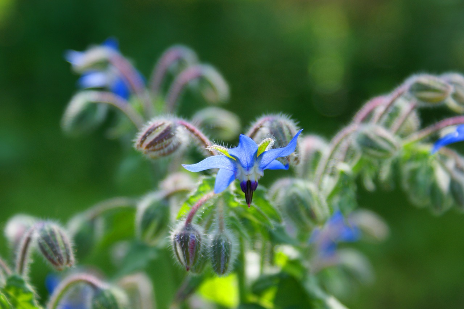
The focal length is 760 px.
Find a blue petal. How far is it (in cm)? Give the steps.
Position in the image: (212, 164)
Edge pixels: (182, 166), (234, 162)
Apparent span = sqrt((234 - 182)^2 + (166 - 162)^2) = 52 px
True span ≈ 1.0 cm
Distance from the camera = focal length * true span / apparent span = 760 * 1.0 / 52 = 14.6 cm
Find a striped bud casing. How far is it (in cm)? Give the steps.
Position in the image: (300, 202)
Edge pixels: (274, 183), (324, 221)
Apparent span = sqrt((324 - 274)^2 + (221 - 183)^2) = 63 px
True span ≈ 1.4 cm
Distance from the camera = focal length * true span / apparent span = 760 * 1.4 / 63 = 16.9 cm
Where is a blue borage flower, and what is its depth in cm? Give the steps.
Position in the image: (244, 163)
Edge pixels: (185, 169), (294, 150)
Apparent span = sqrt((294 - 185)^2 + (169 - 150)^2) = 111 px
True span ≈ 2.2 cm
Distance from the camera = focal length * true span / apparent span = 760 * 2.2 / 111 = 15.1 cm
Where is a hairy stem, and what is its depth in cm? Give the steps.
Position in the image: (70, 285)
Edge pixels: (46, 305), (96, 277)
Apparent span = sqrt((96 - 46)^2 + (305 - 277)^2) = 57 px
True span ≈ 1.2 cm
Distance from the camera = focal length * true span / apparent span = 760 * 1.2 / 57 = 16.0 cm
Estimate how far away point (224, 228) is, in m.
0.160
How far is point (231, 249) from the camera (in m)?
0.156
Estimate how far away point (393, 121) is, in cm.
18.7
